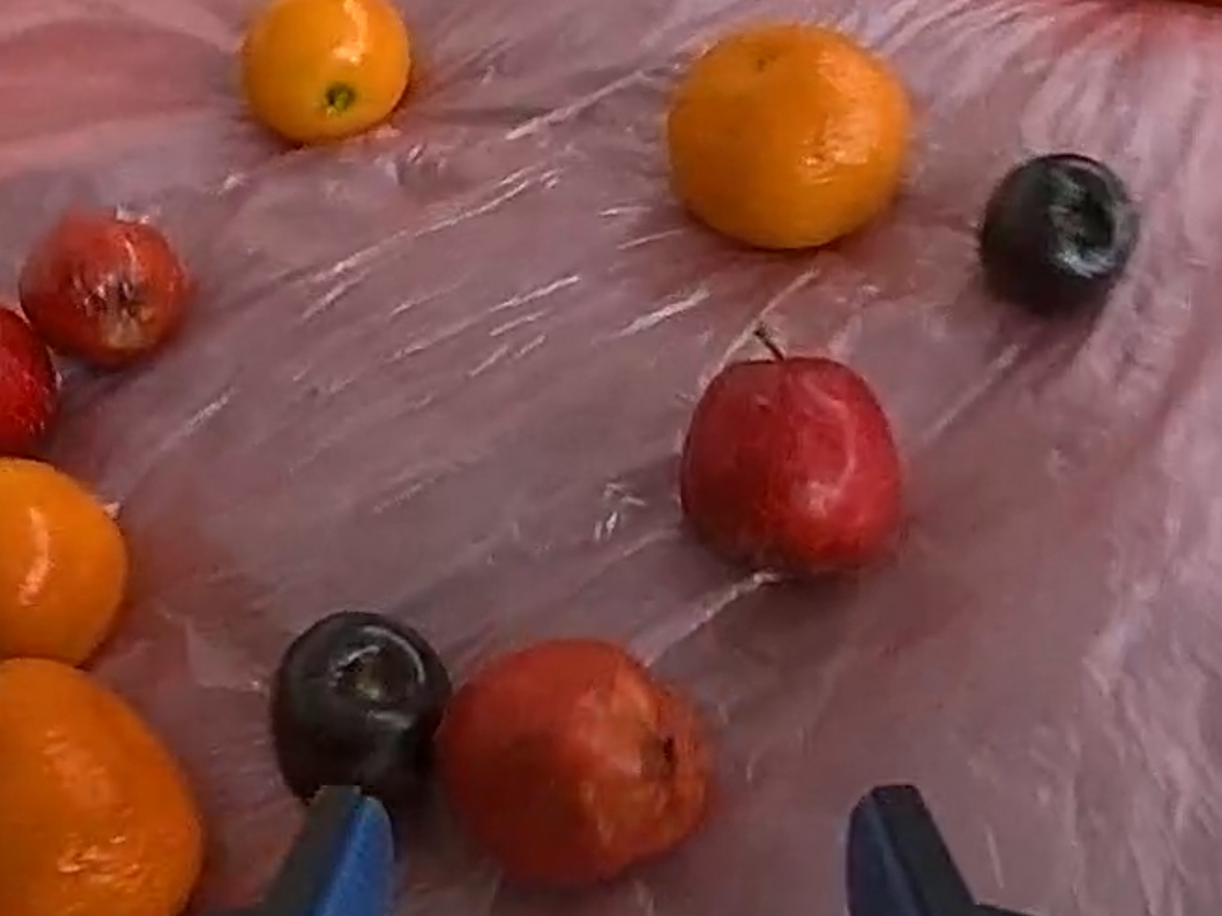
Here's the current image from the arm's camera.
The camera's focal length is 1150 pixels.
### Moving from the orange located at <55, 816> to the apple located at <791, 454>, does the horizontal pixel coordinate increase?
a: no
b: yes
b

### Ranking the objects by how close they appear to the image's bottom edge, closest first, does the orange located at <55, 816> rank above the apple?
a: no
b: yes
b

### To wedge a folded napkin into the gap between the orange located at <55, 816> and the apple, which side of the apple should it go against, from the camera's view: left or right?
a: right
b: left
b

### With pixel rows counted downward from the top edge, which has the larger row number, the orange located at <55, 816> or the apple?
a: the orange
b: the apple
a

